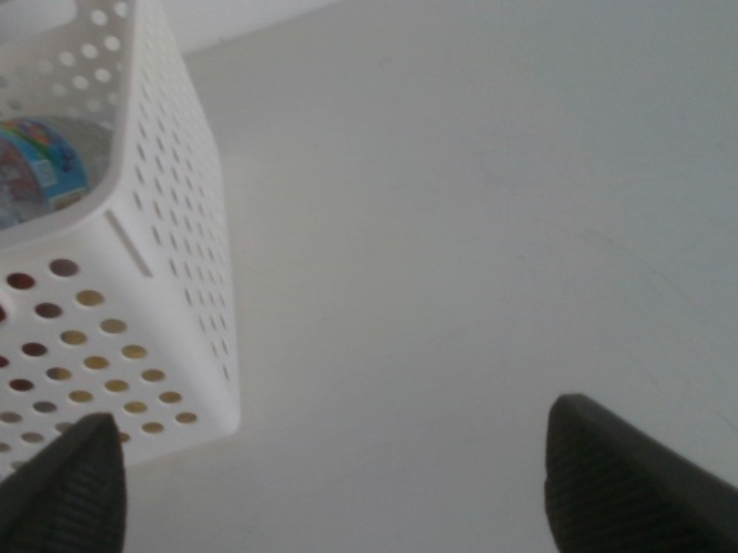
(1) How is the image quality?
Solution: Slightly blurry and grainy
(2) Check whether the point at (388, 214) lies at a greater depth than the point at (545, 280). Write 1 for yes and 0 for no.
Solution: 1
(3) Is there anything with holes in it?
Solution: Yes, the white basket has many holes in its sides.
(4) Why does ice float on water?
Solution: Ice floats because it is less dense than liquid water.
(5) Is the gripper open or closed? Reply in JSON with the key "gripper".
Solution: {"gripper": "open"}
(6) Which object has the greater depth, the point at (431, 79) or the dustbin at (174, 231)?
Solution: the point at (431, 79)
